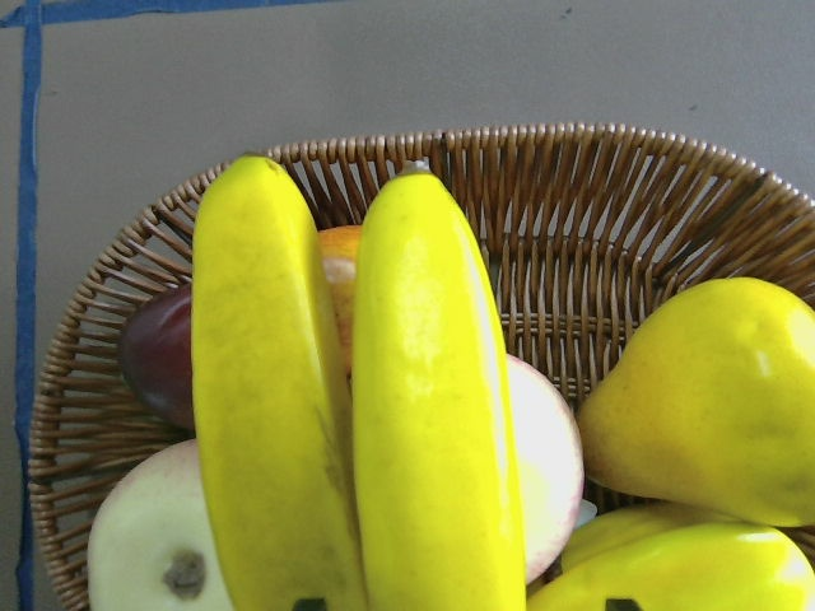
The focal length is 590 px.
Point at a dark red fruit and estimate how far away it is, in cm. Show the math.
Pixel: (154, 343)
Edge pixels: (154, 298), (157, 413)
Apparent size = sqrt((157 - 154)^2 + (413 - 298)^2) = 115 px
Actual size: about 4.0 cm
Depth = focal length * actual size / apparent size = 590 * 4.0 / 115 = 20.5 cm
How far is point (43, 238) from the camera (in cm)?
27.0
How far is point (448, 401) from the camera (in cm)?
13.4
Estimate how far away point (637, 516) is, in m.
0.21
